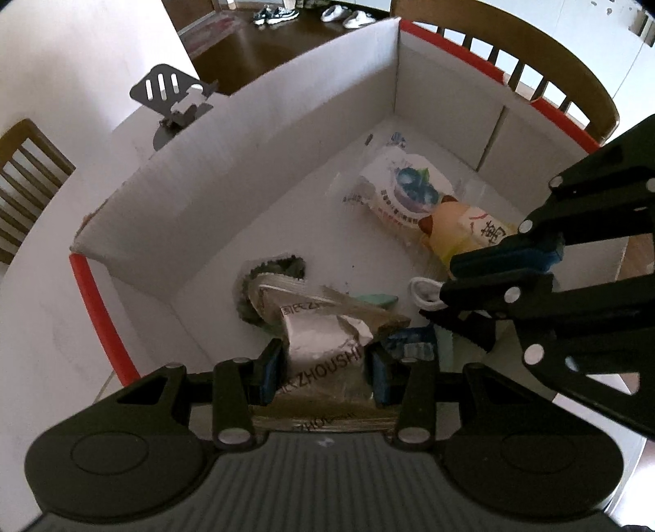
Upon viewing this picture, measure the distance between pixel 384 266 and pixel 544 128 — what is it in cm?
15.4

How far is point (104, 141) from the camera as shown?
1.054ft

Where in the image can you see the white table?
[41, 327]

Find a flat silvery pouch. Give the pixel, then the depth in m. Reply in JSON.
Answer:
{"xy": [283, 295], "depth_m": 0.151}

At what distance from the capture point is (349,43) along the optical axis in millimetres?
168

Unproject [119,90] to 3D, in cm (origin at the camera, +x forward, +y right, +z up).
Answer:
(73.4, -69.4, 62.1)

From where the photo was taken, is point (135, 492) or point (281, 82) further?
point (281, 82)

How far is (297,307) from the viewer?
0.144 m

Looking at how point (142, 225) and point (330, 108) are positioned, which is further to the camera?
point (330, 108)

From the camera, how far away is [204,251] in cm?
22.4

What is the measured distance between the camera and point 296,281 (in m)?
0.157

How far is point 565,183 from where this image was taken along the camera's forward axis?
0.320ft

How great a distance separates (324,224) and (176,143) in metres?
0.127

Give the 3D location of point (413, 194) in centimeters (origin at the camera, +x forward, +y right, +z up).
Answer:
(18.9, 5.8, 5.1)

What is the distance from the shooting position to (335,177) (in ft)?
0.818

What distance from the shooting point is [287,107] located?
182 mm

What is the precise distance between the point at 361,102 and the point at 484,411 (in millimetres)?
238

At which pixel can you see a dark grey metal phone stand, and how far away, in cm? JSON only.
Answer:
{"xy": [172, 94], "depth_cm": 24.3}

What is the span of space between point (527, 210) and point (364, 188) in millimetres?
145

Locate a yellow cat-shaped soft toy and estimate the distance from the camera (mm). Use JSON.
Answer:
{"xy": [459, 233], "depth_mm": 152}

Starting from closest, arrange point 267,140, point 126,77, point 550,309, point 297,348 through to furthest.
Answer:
point 550,309 < point 297,348 < point 267,140 < point 126,77
